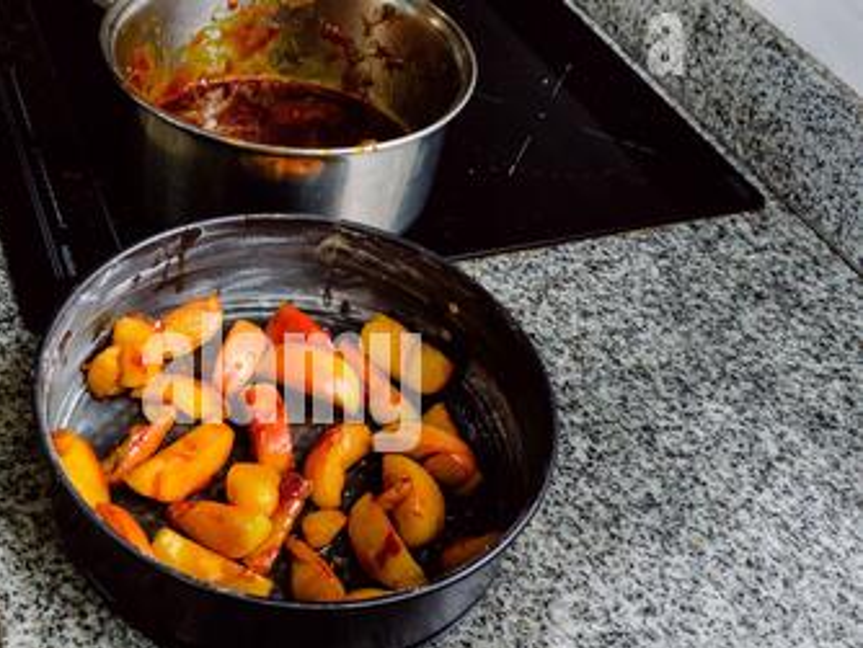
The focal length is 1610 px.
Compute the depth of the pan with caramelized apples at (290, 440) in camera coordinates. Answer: About 79.0 centimetres
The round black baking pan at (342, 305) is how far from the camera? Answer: About 84.2 centimetres
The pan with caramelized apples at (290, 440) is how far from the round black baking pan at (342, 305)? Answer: About 9.1 centimetres
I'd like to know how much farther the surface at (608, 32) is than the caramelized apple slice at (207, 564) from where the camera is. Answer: About 40.0 centimetres
